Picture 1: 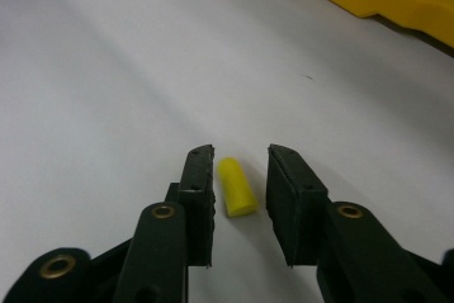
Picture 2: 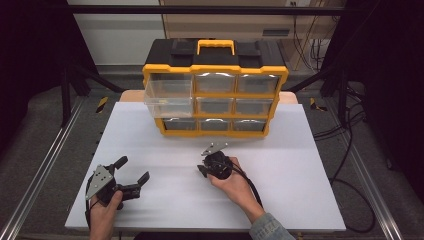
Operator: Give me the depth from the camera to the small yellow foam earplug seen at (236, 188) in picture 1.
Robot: ~0.107 meters
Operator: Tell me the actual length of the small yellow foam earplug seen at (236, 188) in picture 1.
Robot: ~0.024 meters
